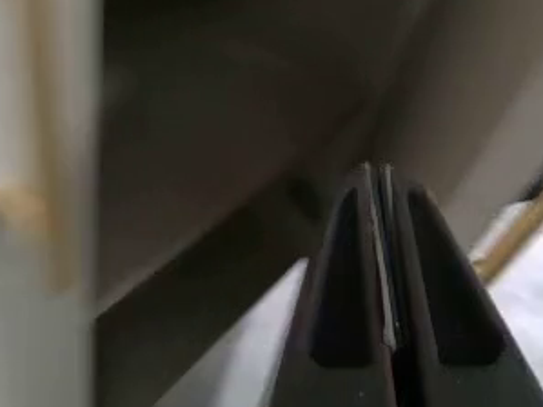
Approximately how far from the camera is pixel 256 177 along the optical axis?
0.45 metres

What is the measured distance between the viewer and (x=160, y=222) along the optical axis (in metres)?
0.39

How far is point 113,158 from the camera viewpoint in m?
0.41

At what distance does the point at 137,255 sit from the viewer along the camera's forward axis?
0.37 meters

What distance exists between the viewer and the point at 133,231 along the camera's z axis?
15.01 inches

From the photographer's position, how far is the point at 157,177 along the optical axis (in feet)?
1.36

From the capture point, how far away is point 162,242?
38.4 centimetres
